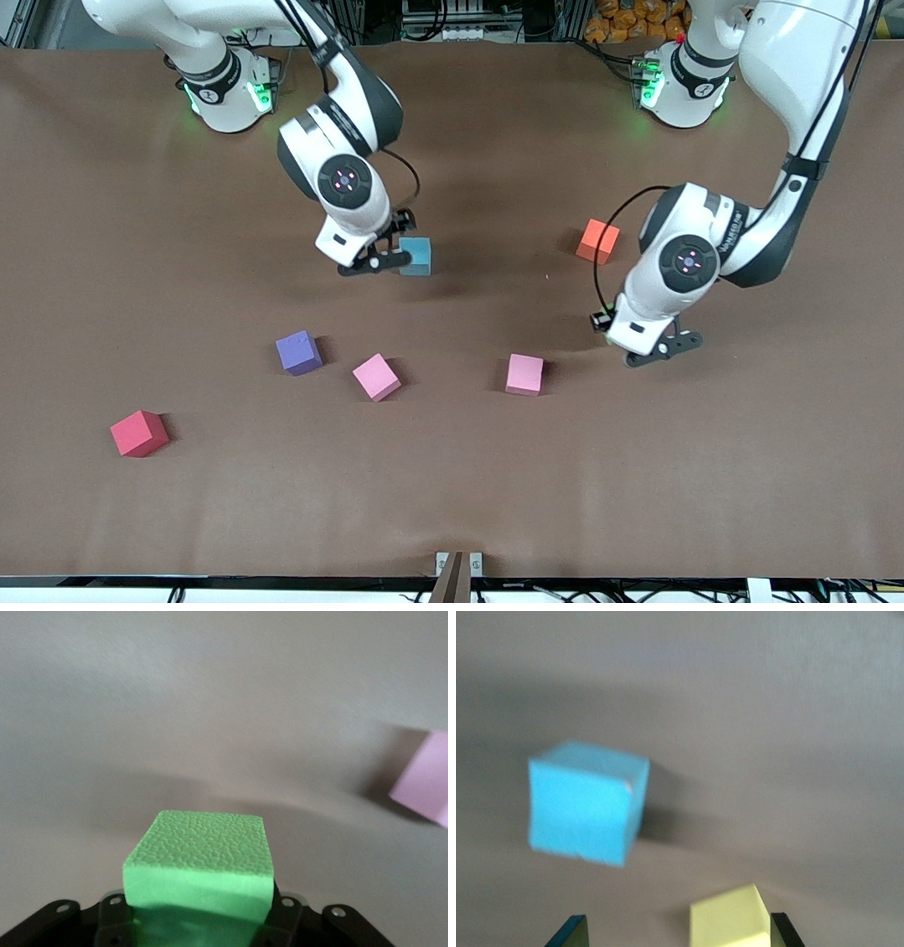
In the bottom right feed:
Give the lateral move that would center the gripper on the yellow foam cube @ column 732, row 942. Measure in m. Right by 0.036 m
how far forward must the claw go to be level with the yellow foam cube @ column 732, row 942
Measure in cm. Approximately 6.8 cm
